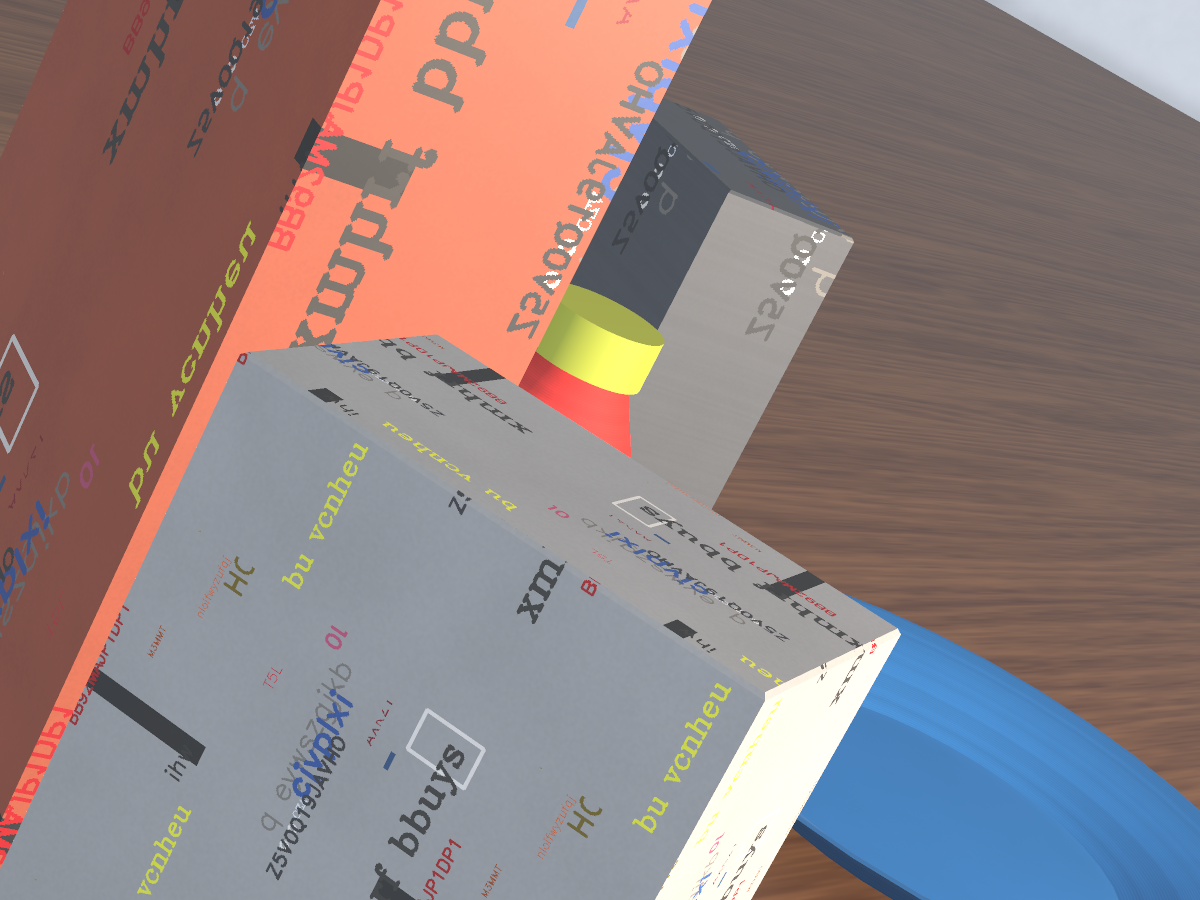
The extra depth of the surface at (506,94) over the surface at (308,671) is three inches.
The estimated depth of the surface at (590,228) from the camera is twenty inches.
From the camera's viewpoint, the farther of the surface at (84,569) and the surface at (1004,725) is the surface at (1004,725).
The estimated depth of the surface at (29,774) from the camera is twenty inches.
